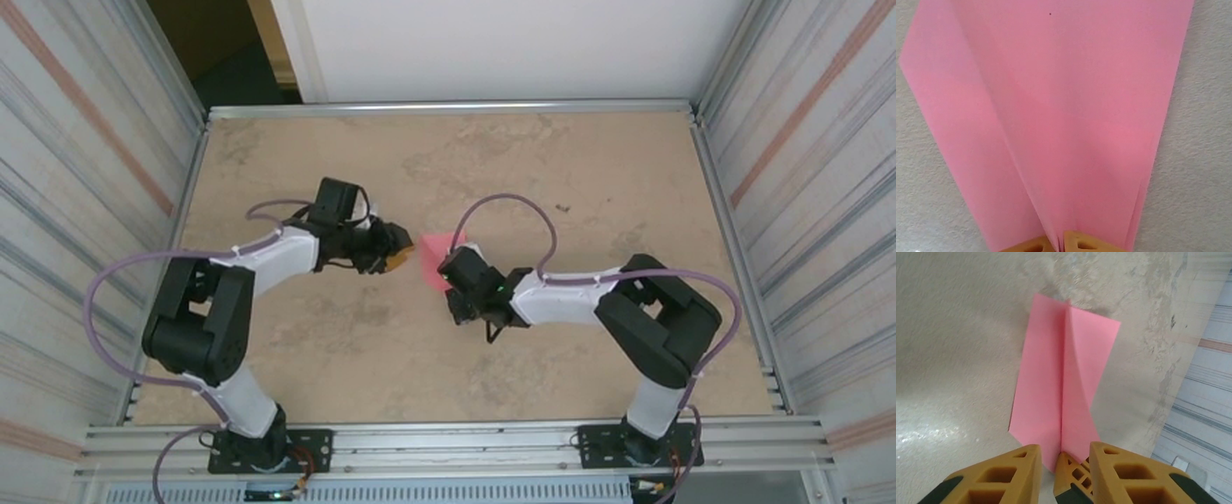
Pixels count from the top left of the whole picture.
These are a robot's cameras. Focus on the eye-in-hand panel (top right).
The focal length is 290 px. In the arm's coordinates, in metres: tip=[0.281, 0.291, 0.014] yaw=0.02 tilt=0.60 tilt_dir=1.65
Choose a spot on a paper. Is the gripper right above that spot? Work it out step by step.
Paper: pixel (1061, 98)
Where the gripper would land: (1062, 243)
Gap right in the picture ≈ 0.000 m
Gap up in the picture ≈ 0.049 m
Picture right, in the arm's axes = (cos(yaw), sin(yaw)) = (cos(0.02), sin(0.02)) = (1.000, 0.020)
Picture up, in the arm's axes = (-sin(yaw), cos(yaw)) = (-0.020, 1.000)
Move = gap right × picture right + gap up × picture up = 0.000 × (1.000, 0.020) + 0.049 × (-0.020, 1.000) = (-0.001, 0.049) m
Goal = tip + move = (0.281, 0.291) + (-0.001, 0.049) = (0.280, 0.340) m
Distance to move = √((-0.001)² + 0.049²) = 0.049 m
Lined up (within 0.02 m)? 0.049 ≥ 0.02, so no
